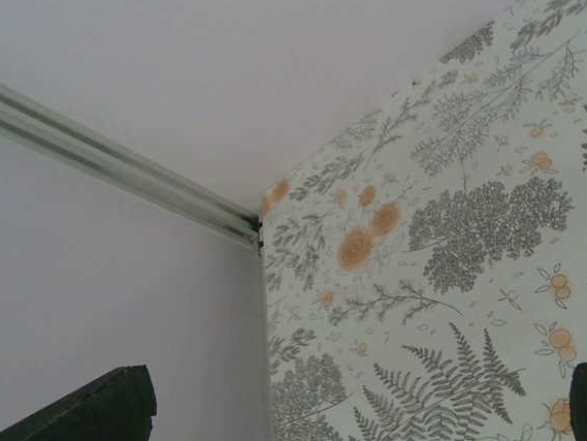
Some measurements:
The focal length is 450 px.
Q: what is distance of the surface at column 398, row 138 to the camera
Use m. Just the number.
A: 0.430
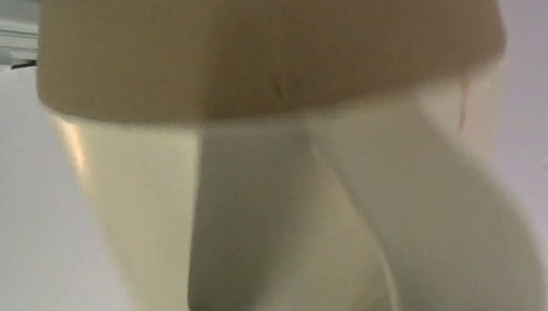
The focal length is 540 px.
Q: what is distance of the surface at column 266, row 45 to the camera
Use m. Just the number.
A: 0.081
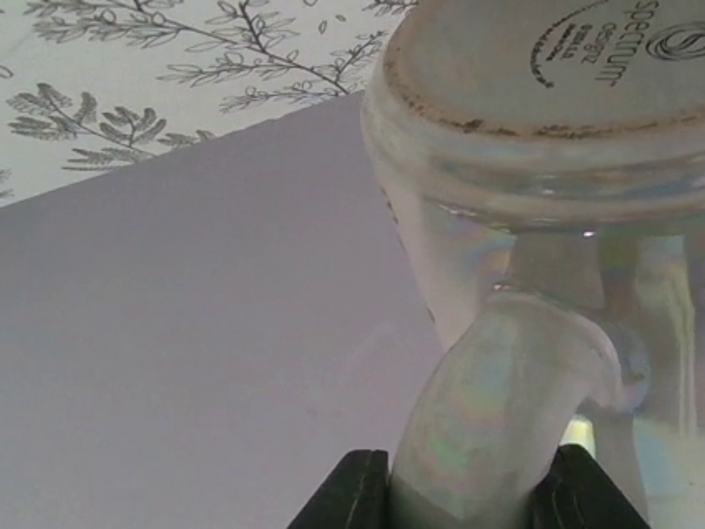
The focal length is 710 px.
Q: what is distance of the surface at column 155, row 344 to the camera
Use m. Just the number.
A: 0.276
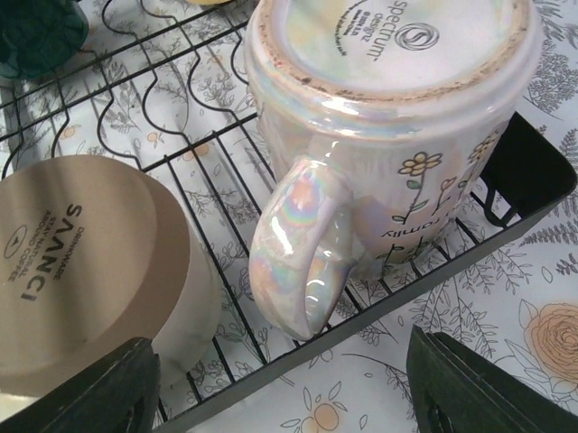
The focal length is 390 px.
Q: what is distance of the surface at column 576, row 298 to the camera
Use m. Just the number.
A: 0.206
